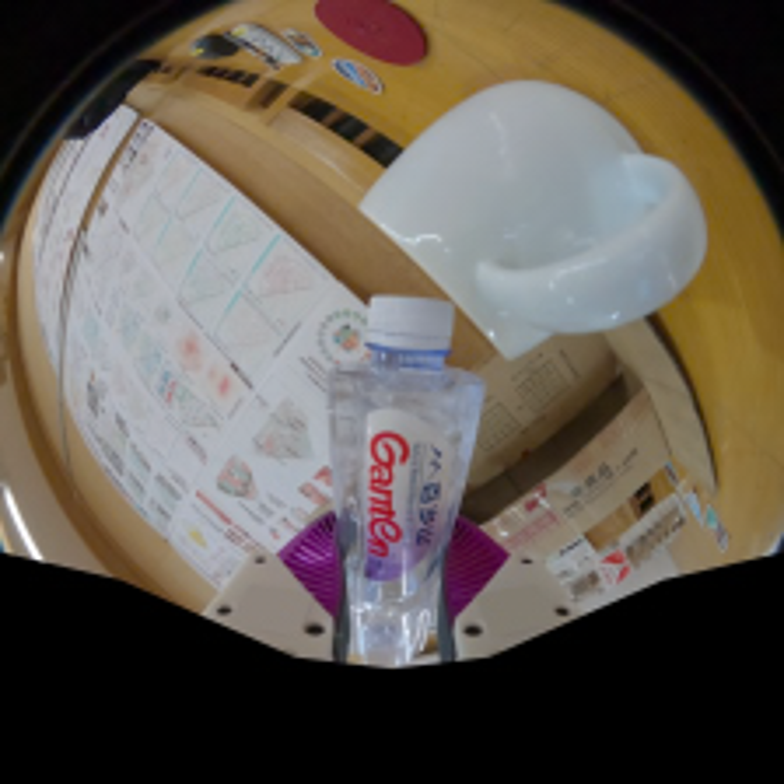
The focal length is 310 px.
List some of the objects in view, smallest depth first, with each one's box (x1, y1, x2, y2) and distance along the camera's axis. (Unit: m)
- cardboard box: [462, 322, 714, 592], 0.246 m
- white printed poster: [66, 119, 368, 588], 0.471 m

